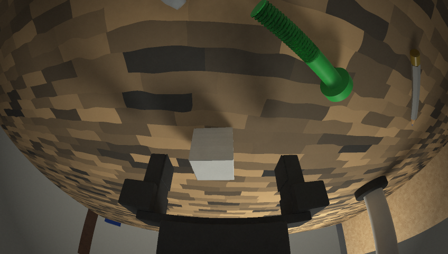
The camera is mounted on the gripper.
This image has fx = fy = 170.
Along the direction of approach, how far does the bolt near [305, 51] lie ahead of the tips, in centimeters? about 1.1 centimeters
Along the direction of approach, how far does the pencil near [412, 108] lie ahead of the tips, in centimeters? about 2.1 centimeters
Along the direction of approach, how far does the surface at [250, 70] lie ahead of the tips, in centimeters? about 2.7 centimeters
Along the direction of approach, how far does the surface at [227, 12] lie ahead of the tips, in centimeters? about 2.7 centimeters
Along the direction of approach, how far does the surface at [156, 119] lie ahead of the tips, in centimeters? about 2.7 centimeters
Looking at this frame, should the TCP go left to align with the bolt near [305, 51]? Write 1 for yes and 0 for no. 0
